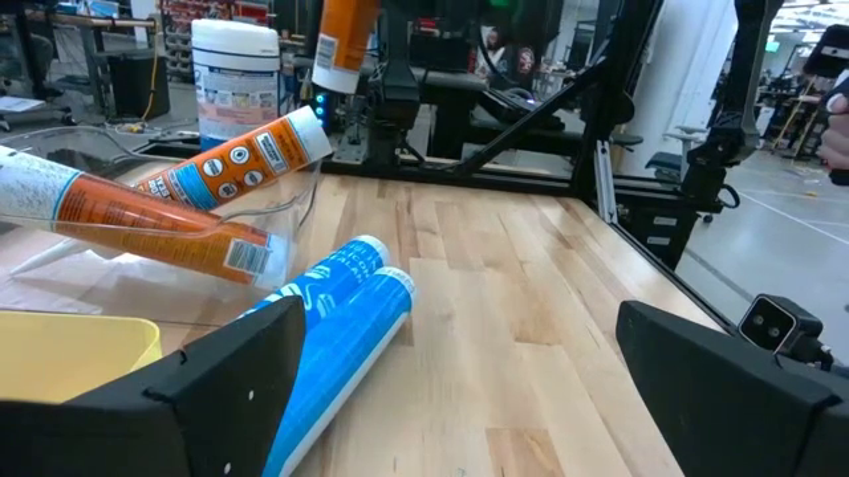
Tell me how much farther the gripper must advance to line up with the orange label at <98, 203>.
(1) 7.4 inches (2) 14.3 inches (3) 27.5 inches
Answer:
(1)
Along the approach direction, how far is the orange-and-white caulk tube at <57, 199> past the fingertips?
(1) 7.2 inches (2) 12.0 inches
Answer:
(1)
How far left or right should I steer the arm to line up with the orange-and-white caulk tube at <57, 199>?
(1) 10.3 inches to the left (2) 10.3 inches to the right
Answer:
(1)
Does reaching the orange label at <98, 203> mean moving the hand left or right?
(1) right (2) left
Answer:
(2)
